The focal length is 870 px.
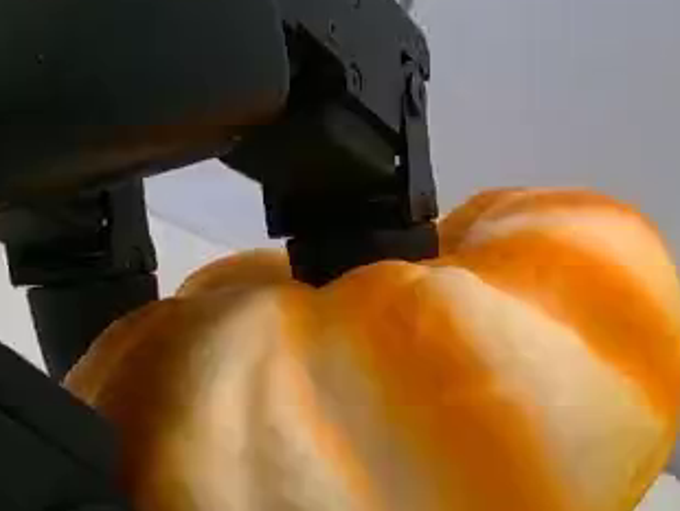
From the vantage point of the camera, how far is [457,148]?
1.502ft

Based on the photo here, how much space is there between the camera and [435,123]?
18.06 inches

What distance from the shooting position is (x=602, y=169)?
0.434 metres

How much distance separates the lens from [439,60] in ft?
1.469

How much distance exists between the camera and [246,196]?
1.710 feet

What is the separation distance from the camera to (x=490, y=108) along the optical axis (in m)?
0.445

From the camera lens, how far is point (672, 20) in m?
0.403

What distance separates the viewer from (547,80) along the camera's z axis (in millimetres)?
431
